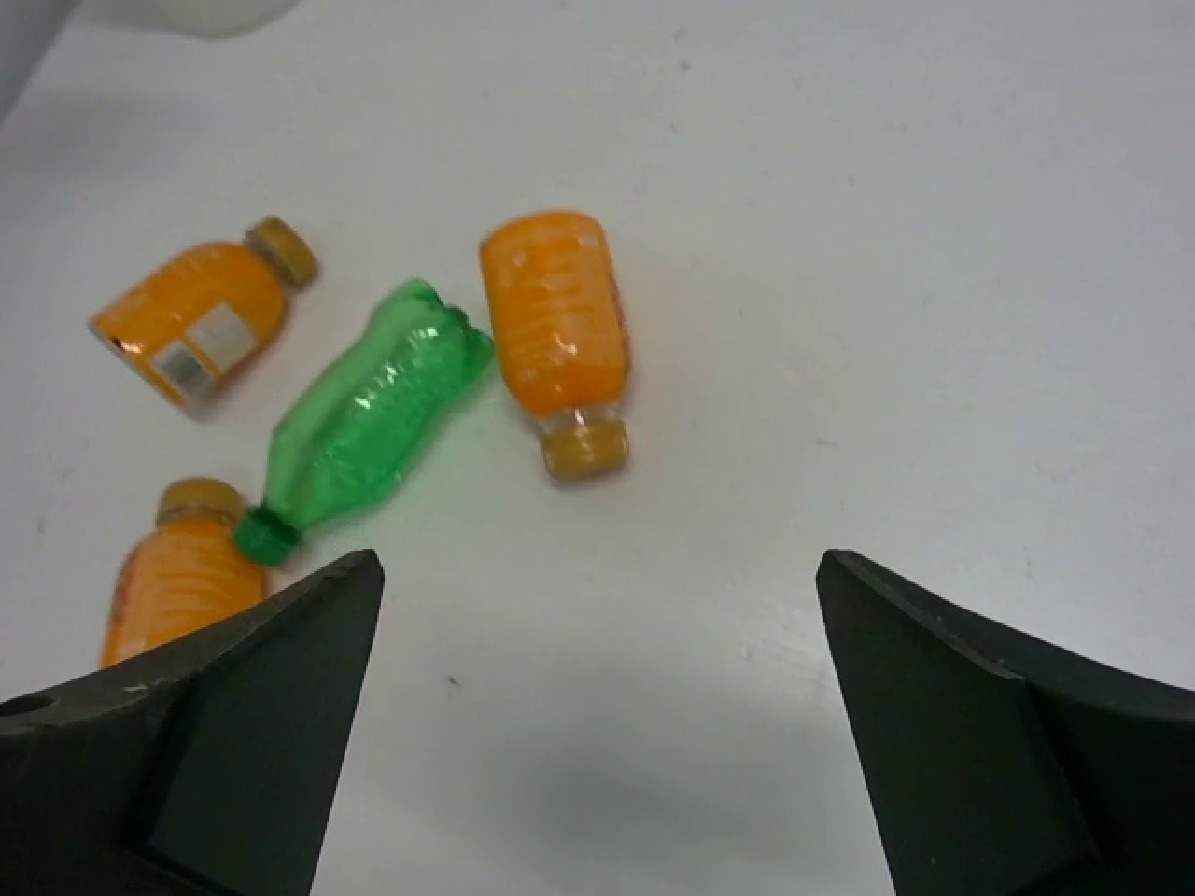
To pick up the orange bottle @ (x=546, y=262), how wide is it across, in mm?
60 millimetres

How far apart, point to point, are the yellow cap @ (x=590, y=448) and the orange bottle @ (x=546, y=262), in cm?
8.7 centimetres

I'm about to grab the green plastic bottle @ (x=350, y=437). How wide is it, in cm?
6.1 centimetres

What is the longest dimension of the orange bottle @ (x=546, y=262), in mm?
122 millimetres

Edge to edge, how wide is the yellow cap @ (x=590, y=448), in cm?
2.4 centimetres

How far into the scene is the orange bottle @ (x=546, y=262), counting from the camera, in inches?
13.2 inches

